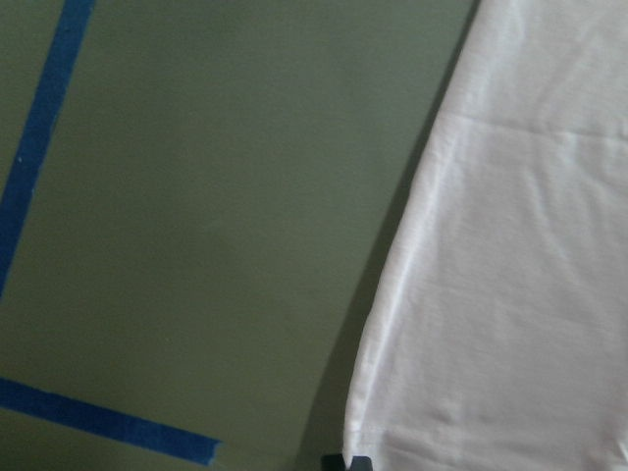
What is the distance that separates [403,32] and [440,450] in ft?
0.50

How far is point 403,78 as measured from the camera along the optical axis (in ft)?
0.54

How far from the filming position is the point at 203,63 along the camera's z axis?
0.534 feet

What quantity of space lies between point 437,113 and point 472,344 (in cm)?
8.5

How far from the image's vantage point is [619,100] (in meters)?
0.17

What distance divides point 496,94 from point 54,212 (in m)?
0.16

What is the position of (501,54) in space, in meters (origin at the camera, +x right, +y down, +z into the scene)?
(0.068, -0.067, 0.166)

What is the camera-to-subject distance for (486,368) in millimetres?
167

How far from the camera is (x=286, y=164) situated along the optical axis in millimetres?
164

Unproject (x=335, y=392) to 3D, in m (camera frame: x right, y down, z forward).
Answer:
(0.007, 0.056, 0.165)

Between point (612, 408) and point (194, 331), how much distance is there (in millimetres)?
157

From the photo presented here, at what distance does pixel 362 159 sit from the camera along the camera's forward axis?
16.5 cm

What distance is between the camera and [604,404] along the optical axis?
169 millimetres

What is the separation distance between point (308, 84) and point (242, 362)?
10.3cm

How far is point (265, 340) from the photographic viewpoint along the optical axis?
0.16 meters

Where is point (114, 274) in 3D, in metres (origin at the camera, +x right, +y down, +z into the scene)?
(-0.071, 0.013, 0.162)

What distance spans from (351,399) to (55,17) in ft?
0.57

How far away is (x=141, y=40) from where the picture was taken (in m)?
0.16
